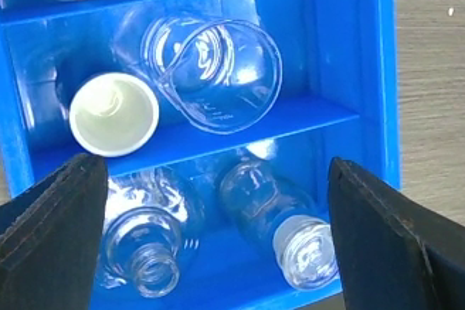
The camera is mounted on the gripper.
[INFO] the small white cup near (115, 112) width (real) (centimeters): 4.5
